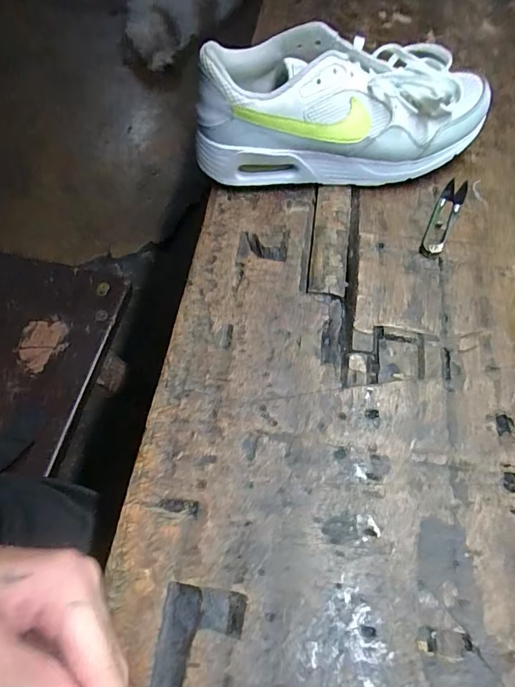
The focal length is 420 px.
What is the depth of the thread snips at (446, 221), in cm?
38.0
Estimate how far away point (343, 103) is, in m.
0.33
